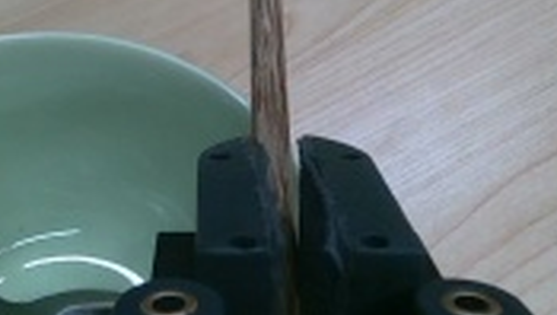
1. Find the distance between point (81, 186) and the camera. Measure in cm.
17.3 centimeters
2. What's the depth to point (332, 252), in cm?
8.2 centimeters
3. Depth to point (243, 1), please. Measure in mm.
260 millimeters
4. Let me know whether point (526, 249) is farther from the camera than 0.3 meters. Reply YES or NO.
NO
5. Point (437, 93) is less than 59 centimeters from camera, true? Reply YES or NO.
YES
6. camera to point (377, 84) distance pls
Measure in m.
0.244 meters
